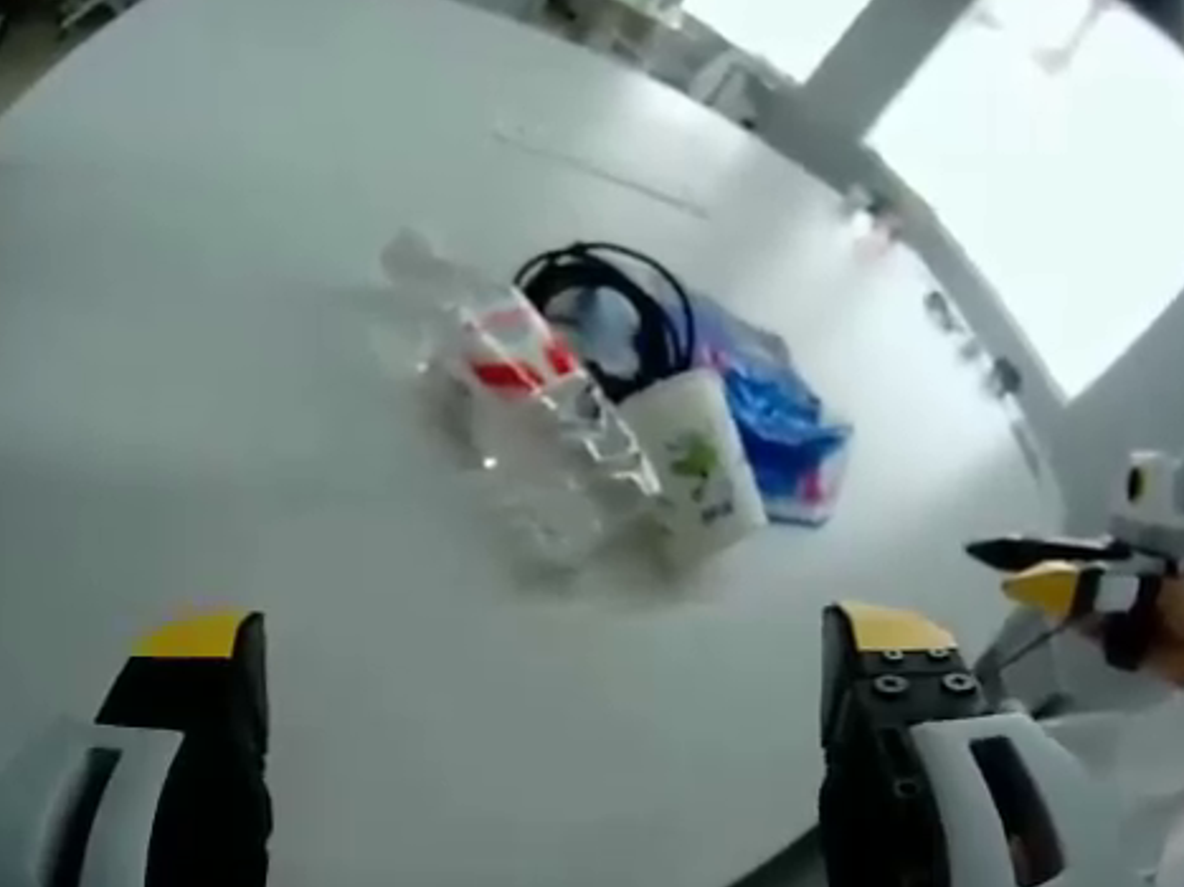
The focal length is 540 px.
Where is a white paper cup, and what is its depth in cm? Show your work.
Position in the image: (711, 505)
Opposite edges: (662, 380), (719, 551)
Size in pixels = √((719 - 662)² + (551 - 380)²) = 180 px
Physical size ≈ 8.3 cm
Distance from the camera = focal length · physical size / size in pixels = 540 · 8.3 / 180 = 24.9 cm
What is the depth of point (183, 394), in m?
0.199
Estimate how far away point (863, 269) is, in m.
0.882
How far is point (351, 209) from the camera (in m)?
0.319
